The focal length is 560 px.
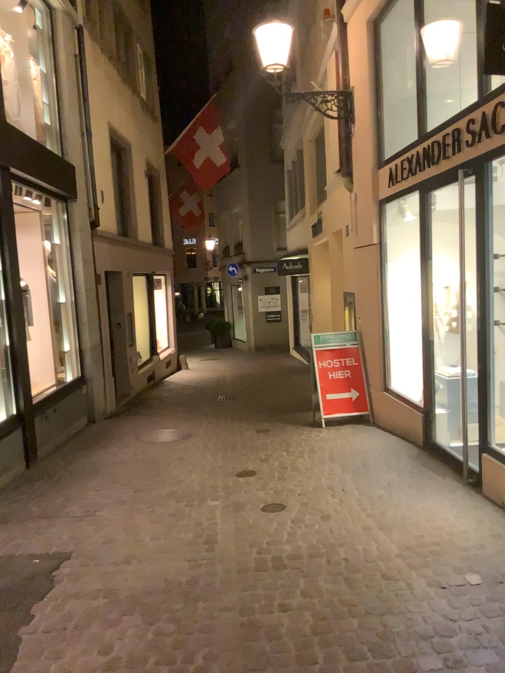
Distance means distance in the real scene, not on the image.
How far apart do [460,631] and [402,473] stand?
7.14 ft

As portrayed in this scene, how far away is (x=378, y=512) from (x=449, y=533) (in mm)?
553

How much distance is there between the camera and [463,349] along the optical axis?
4277mm

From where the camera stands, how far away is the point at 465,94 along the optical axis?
425cm

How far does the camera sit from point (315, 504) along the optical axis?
4.23 m

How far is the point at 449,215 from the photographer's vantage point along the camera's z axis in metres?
4.35

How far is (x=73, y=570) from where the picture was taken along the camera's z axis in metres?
3.33

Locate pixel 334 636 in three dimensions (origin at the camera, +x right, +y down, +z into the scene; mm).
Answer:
(381, 1417, 2578)

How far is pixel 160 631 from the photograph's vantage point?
2.70 m

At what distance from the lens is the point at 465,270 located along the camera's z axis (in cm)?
417

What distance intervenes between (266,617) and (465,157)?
345cm

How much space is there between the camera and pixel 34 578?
3234 mm

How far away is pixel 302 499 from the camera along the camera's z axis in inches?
172

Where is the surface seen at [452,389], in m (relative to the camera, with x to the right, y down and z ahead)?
(1.61, 0.48, 4.47)

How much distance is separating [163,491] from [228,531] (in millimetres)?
1077

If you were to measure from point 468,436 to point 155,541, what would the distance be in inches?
95.9

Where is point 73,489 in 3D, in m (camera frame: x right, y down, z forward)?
(-1.55, 1.40, 4.88)
